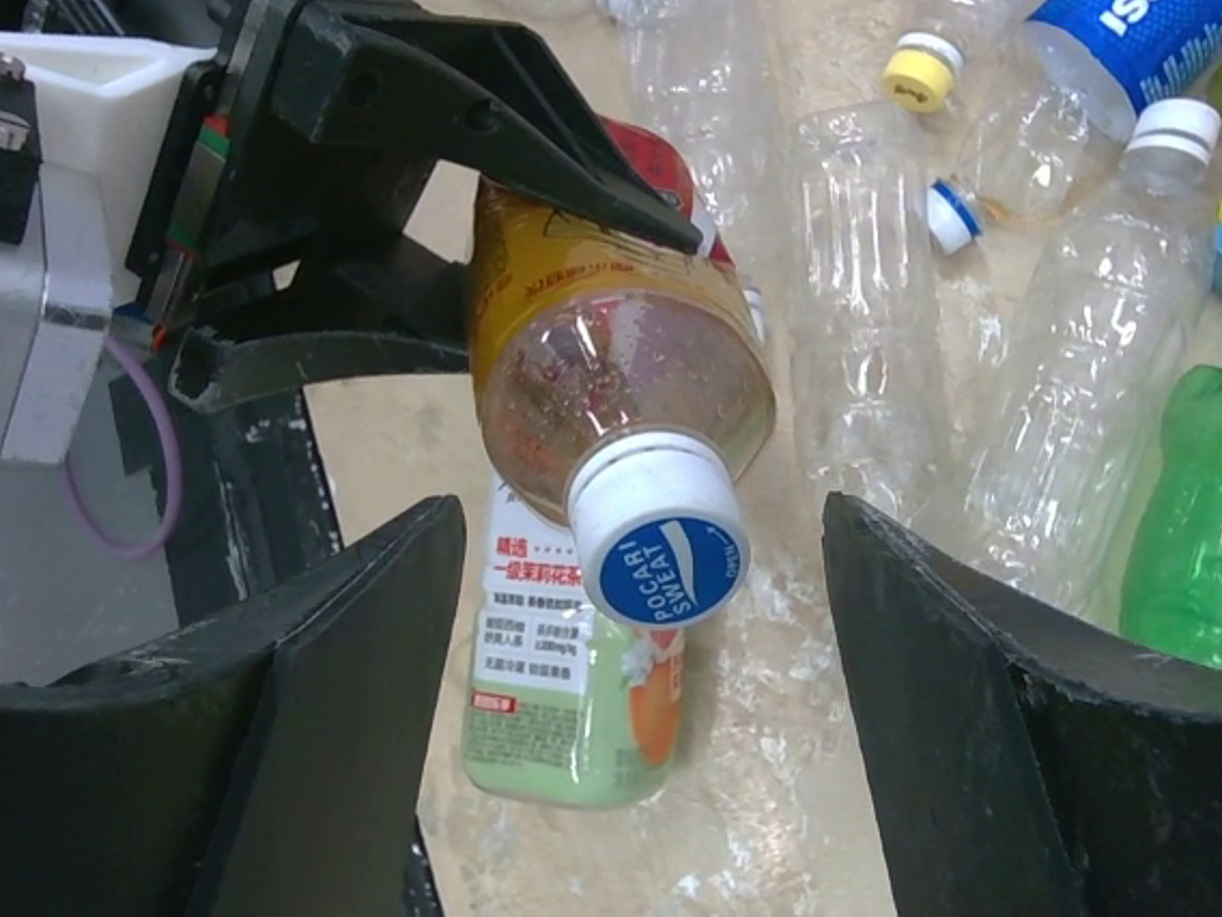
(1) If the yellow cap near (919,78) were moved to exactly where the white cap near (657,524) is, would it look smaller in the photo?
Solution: no
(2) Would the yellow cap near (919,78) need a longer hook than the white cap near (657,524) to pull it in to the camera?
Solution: yes
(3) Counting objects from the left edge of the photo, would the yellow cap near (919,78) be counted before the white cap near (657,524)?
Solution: no
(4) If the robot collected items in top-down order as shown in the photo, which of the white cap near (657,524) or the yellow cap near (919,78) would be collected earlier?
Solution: the yellow cap
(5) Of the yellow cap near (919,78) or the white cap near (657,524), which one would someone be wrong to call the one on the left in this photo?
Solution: the yellow cap
